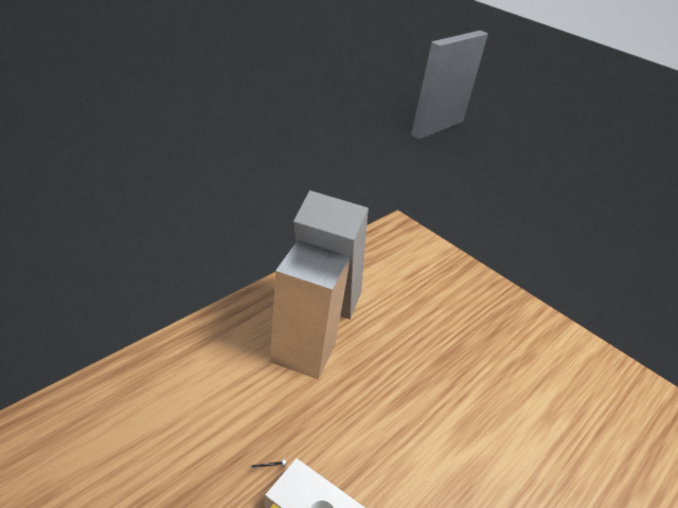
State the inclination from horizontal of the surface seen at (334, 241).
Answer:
approx. 71°
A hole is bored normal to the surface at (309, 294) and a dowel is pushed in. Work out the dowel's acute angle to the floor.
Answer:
approx. 0°
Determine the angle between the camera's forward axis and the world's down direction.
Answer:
approx. 51°
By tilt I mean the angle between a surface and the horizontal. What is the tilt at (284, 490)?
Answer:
approx. 0°
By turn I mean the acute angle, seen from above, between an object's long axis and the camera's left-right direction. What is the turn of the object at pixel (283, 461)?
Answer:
approx. 12°
